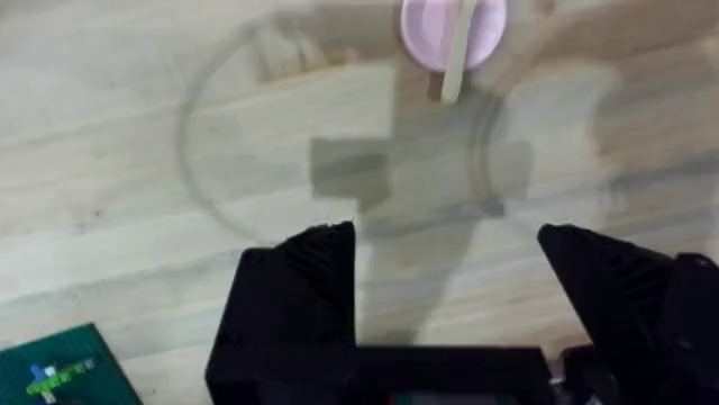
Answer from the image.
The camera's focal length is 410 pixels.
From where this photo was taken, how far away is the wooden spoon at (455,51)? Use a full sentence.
The distance from the camera to the wooden spoon at (455,51) is 31.1 centimetres.
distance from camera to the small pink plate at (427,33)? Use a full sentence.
Measured from the camera, the small pink plate at (427,33) is 31.9 centimetres away.
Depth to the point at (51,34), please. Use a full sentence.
Judging by eye, the point at (51,34) is 32.3 centimetres from the camera.
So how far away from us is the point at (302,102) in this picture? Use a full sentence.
Seen from the camera, the point at (302,102) lies at a depth of 34.0 centimetres.
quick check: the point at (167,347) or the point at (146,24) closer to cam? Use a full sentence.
In the depth comparison of the point at (167,347) and the point at (146,24), the closer one is the point at (146,24).
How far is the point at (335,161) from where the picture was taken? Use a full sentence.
The estimated depth of the point at (335,161) from the camera is 35.5 centimetres.
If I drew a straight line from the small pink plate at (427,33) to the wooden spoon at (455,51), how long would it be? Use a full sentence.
A string stretched from the small pink plate at (427,33) to the wooden spoon at (455,51) would measure 2.8 centimetres.
